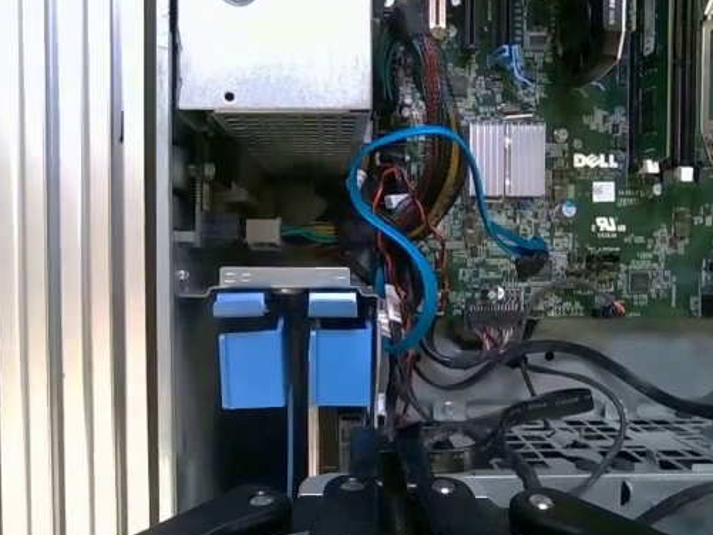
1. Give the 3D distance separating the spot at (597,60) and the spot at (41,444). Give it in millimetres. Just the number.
376
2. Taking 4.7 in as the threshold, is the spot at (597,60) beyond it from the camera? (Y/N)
Y
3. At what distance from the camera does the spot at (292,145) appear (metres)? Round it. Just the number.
0.23
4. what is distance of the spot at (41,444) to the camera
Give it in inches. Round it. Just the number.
13
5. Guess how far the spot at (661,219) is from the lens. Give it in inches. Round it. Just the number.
13
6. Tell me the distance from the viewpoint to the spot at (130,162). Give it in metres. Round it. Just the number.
0.34
